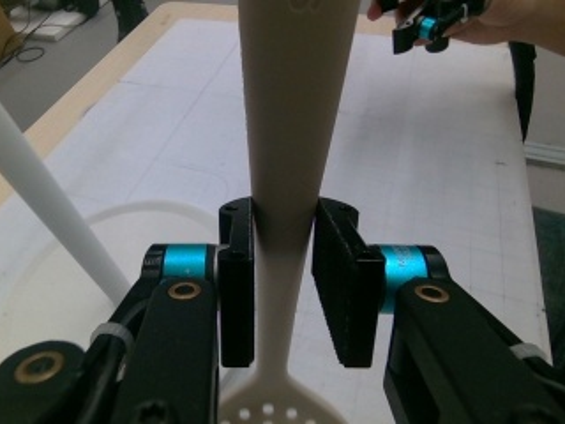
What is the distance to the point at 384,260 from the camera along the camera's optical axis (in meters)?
0.08

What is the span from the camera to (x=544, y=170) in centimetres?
127.2

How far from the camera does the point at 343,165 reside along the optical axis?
40.9cm

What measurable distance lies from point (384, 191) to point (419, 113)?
13.5cm

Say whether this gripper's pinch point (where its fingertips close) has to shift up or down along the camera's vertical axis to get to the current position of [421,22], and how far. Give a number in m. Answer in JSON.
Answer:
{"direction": "up", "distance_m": 0.155}

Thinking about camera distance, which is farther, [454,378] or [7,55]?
[7,55]

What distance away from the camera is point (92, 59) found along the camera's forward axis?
1.78 meters

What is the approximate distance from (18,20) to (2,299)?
2328 millimetres

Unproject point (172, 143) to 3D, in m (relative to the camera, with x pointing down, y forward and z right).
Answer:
(-0.079, 0.435, -0.128)

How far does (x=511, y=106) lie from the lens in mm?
467

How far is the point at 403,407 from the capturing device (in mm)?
71

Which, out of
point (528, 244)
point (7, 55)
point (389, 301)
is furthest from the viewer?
point (7, 55)

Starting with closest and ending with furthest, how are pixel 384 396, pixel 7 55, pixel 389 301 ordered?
pixel 389 301 → pixel 384 396 → pixel 7 55

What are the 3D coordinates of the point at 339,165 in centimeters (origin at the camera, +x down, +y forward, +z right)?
(-4.9, 40.9, 5.9)

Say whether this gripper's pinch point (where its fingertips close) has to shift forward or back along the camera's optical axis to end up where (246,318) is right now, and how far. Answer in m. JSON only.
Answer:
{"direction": "back", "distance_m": 0.034}

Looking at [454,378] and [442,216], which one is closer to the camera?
[454,378]

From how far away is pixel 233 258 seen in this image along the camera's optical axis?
0.08 metres

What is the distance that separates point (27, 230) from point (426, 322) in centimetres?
40.3

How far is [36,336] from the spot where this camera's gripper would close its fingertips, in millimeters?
266

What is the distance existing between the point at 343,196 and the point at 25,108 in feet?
5.57

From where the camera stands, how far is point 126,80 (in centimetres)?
52.1

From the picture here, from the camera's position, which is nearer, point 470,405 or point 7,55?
point 470,405

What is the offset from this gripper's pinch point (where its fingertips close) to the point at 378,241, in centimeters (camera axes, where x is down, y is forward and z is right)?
(1.8, 23.5, 8.5)

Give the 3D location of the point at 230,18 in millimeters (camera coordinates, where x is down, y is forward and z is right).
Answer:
(-324, 634, -88)

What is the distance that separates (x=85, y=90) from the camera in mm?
530

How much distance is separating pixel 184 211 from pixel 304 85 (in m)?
0.30

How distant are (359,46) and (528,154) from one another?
998 millimetres
